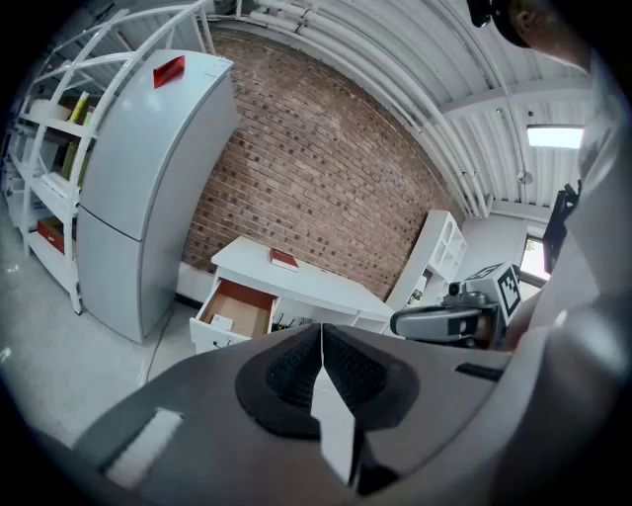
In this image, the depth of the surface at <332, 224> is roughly 1.329 m.
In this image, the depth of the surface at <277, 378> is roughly 0.055 m.
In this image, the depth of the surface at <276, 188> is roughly 1.089 m.
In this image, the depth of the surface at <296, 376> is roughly 0.069 m.
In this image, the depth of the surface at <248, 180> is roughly 1.006 m.
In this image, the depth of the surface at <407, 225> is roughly 1.663 m.
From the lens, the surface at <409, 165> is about 1.449 m away.
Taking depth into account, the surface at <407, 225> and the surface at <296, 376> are 1.975 m apart.
